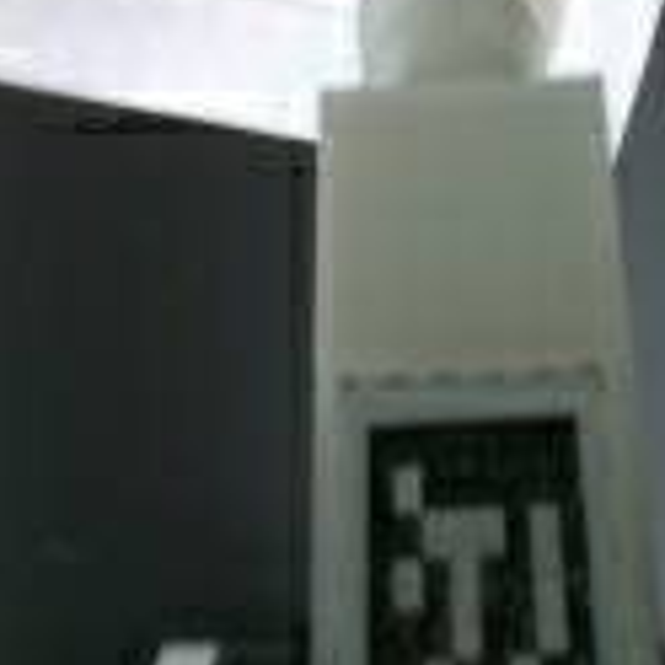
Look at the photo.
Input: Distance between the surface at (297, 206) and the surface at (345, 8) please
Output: 0.067 metres.
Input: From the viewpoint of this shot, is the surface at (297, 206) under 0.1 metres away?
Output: Nope.
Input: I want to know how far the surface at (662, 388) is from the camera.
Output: 0.269 metres.
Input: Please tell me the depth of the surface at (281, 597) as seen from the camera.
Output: 0.322 metres.
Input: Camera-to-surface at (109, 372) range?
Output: 0.266 metres.
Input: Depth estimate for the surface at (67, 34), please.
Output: 0.175 metres.
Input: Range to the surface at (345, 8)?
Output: 0.173 metres.
